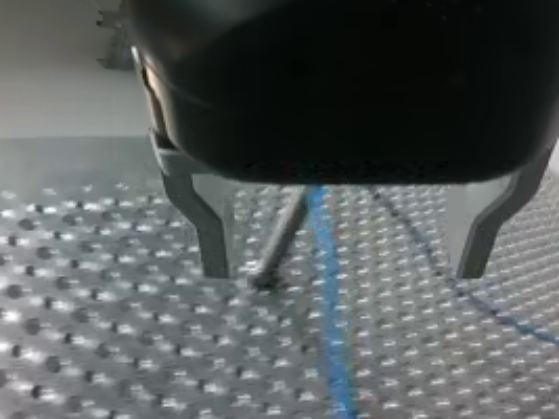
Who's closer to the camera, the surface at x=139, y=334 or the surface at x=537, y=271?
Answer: The surface at x=139, y=334.
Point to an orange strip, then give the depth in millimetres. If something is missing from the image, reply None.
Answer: None
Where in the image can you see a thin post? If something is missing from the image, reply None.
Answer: x=283, y=233
